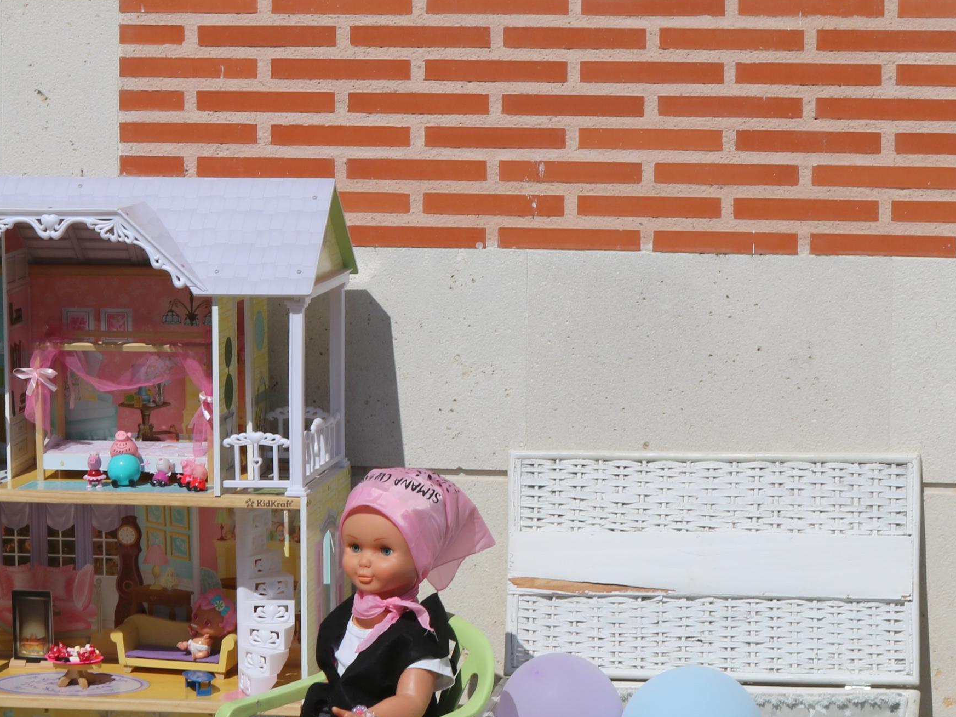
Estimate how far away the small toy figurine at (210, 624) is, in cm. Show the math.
Edges: (214, 587), (214, 648)
True size ≈ 16.4 cm
Size in the image = 648 - 587 = 61 px
Focal length ≈ 1970 px
Depth = focal length × true size / size in the image = 1970 × 16.4 / 61 = 529.6 cm
